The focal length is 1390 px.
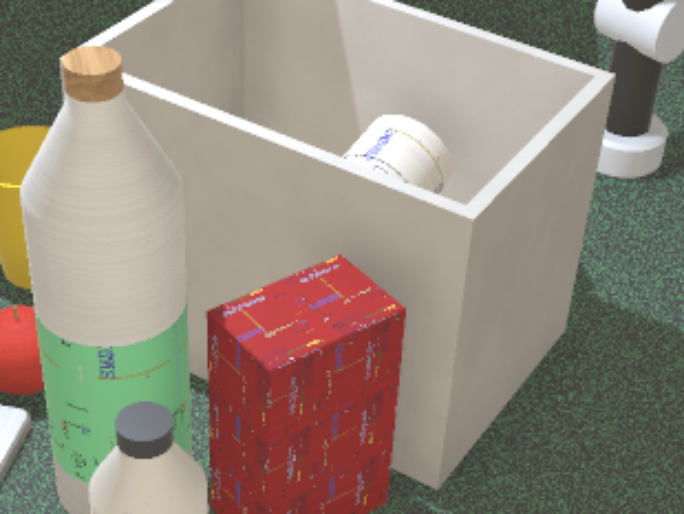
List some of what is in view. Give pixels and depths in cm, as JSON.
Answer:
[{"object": "box", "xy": [303, 404], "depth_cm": 79.0}, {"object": "bottle", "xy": [104, 272], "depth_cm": 74.8}]

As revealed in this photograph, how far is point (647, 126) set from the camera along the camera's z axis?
1.21 m

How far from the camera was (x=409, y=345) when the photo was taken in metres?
0.86

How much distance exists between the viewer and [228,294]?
3.048 ft

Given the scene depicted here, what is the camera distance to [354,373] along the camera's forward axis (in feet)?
2.64

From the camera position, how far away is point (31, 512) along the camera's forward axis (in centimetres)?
88.3

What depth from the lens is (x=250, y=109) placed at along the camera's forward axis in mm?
1101

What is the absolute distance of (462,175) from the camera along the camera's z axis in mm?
1019
